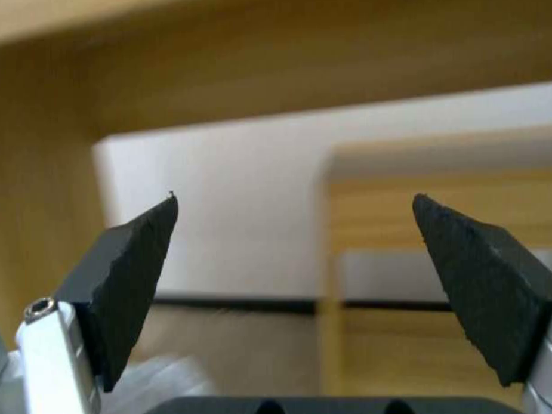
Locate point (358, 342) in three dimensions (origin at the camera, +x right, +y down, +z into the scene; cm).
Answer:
(21.0, 26.0, 73.6)

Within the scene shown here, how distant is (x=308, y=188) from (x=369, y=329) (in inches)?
14.69

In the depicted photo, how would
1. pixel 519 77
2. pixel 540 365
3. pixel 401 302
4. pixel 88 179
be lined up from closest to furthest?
1. pixel 540 365
2. pixel 519 77
3. pixel 88 179
4. pixel 401 302

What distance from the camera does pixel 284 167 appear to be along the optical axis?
3.130ft

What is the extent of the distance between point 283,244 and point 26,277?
0.694 metres

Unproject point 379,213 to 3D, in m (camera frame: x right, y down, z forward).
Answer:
(0.160, 0.008, 0.444)

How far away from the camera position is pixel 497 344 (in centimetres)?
8.3

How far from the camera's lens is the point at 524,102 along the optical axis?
29.99 inches

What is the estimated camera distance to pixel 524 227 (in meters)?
0.402

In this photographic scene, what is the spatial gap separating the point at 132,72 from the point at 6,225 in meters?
0.353

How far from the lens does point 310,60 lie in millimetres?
591

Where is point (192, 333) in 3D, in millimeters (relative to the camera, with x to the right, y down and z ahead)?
(-302, 342, 1041)

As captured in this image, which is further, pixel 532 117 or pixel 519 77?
pixel 532 117

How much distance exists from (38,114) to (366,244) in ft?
2.349

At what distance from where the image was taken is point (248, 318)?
1.079 meters

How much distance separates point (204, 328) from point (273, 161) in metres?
0.523

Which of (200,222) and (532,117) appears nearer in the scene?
(532,117)

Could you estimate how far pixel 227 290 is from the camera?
1113 mm

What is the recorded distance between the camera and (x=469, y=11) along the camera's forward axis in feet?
1.691

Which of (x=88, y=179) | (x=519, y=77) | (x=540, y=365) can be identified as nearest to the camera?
(x=540, y=365)

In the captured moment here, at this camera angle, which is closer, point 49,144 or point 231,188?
point 49,144

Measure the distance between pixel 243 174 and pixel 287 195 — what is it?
0.163m

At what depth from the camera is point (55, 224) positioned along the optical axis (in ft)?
2.171
